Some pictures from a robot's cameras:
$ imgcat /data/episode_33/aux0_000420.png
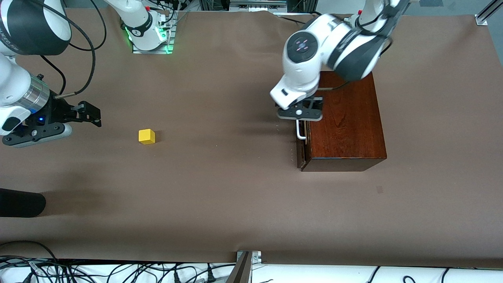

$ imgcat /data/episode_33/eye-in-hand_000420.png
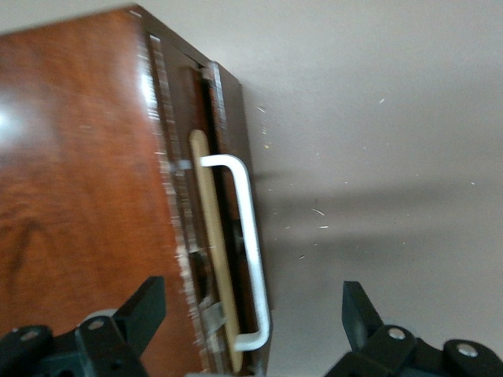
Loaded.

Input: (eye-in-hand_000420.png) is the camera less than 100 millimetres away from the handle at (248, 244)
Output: Nope
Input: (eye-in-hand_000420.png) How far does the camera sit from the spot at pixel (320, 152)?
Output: 370 millimetres
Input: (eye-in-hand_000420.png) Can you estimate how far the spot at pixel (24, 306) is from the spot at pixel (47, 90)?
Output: 152 millimetres
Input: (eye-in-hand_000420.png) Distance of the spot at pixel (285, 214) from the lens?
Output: 392 millimetres
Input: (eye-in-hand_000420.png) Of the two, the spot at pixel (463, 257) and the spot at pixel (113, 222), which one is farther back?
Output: The spot at pixel (463, 257)
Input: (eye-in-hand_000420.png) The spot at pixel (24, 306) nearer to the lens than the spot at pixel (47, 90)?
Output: Nope
